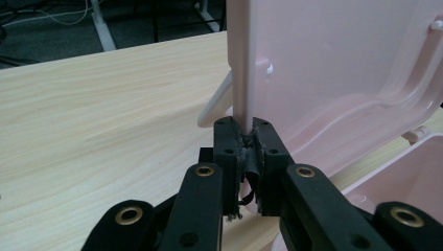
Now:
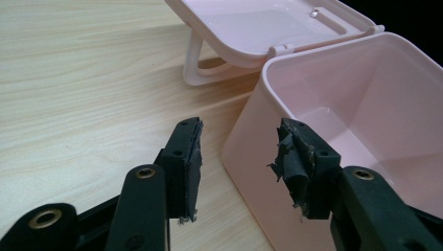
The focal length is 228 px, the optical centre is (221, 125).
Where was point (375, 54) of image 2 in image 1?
[419, 154]
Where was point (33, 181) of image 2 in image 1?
out of view
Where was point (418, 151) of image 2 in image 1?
out of view
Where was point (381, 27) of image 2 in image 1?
[424, 129]
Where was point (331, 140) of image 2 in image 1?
hidden
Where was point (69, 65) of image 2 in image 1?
[73, 176]
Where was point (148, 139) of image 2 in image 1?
out of view
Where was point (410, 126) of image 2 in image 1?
out of view
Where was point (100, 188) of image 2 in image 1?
out of view
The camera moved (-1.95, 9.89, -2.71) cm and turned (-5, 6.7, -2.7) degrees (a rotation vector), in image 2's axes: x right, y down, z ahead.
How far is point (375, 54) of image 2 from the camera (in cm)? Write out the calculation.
Same point in image 1: (419, 154)
Lens distortion: small
With the camera's turn undone = (419, 154) rotated by (5, -6.7, 2.7) degrees = (374, 140)
Parallax in y = 140 - 54 = 86 px
Pixels from centre = 140 - 125 = 15 px
Depth = (focal length * move down - pixels from centre * move ahead) / parallax = (228 * 9.89 - 15 * (-2.71)) / 86 = (2254.92 - (-40.65)) / 86 = 2295.57 / 86 = 26.7 cm
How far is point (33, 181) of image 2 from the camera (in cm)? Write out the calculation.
Same point in image 1: out of view, so can't triangulate
Estimated depth ≈ 19.4 cm
